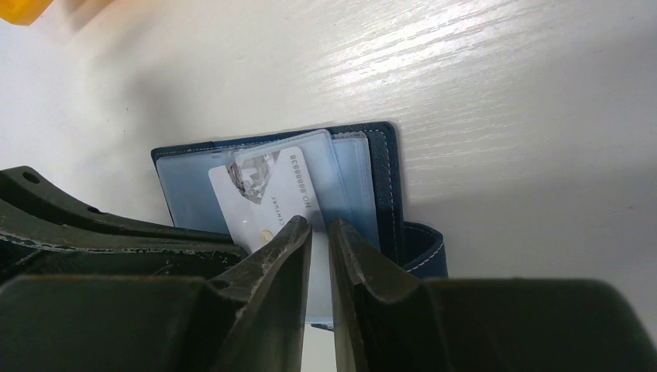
How far the fingers are from the dark navy bifold card holder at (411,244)?
Around 4.0 centimetres
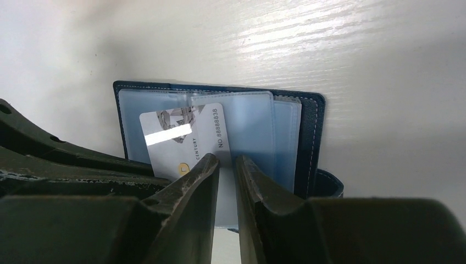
How far the fingers are from the dark navy bifold card holder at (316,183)?
Around 5.4 centimetres
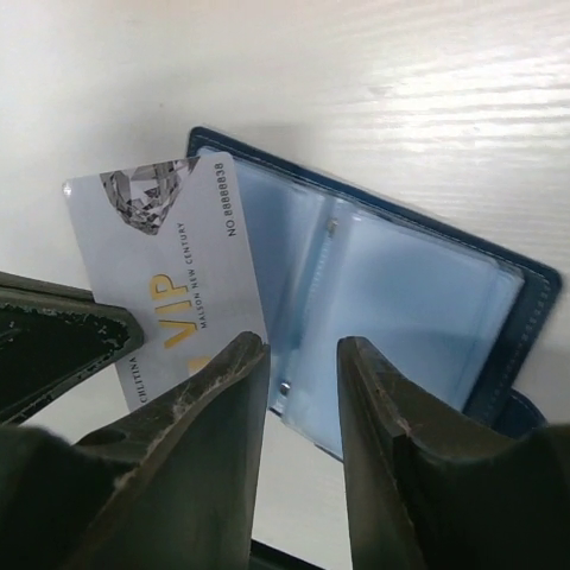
How far the fingers are from the dark navy bifold card holder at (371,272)?
Around 4.7 centimetres
